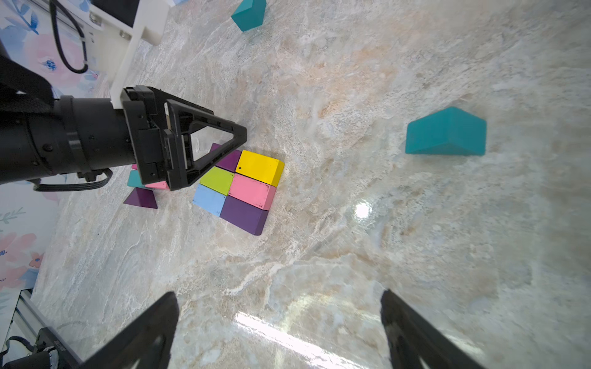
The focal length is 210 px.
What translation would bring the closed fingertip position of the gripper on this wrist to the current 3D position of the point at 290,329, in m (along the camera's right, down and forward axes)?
(0.007, 0.093, 0.123)

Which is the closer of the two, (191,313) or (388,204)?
(388,204)

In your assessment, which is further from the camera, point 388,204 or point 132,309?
point 132,309

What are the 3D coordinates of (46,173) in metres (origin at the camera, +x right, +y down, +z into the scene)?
(-0.184, -0.008, 0.161)

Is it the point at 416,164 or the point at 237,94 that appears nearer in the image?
the point at 416,164

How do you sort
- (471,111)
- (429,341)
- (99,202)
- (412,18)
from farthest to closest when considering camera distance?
(99,202), (412,18), (471,111), (429,341)

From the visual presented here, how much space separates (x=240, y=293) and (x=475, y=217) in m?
0.25

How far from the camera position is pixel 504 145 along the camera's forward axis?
0.560 feet

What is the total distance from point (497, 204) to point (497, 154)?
0.129 feet

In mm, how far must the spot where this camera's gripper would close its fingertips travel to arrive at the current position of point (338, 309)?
135

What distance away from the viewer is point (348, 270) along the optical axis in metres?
0.20

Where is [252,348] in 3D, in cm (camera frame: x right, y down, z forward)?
(-3.3, 17.3, 23.3)

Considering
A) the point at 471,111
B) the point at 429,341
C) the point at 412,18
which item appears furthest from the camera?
the point at 412,18

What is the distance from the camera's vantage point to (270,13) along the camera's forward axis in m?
0.33

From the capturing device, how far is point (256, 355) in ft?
0.75

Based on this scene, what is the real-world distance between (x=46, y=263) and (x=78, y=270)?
18.5cm

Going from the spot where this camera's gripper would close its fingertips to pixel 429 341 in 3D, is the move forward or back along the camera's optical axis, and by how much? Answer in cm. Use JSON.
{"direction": "back", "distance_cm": 3.0}

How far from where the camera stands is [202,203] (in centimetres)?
29.4

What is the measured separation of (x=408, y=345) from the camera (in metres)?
0.08

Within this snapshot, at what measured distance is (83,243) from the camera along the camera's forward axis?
1.497 feet

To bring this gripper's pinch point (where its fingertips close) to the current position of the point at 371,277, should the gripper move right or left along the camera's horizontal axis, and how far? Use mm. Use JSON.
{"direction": "right", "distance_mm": 83}

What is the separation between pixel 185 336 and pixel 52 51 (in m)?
0.82

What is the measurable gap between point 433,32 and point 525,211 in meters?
0.18

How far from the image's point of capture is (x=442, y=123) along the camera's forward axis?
172 millimetres

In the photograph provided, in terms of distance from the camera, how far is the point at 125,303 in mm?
350

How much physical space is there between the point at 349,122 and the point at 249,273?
20.5 centimetres

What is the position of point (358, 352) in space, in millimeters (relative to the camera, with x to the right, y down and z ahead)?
(69, 142, 187)
